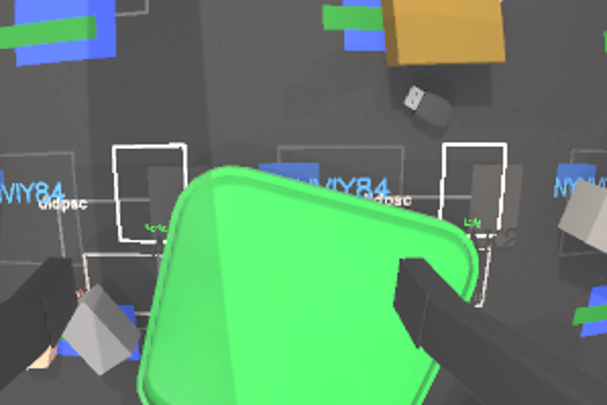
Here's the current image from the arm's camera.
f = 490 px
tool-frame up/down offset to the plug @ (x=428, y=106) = up: 37 mm
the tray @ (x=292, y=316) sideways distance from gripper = right: 42 mm
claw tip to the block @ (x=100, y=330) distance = 213 mm
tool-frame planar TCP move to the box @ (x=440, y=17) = right: 127 mm; up: 96 mm
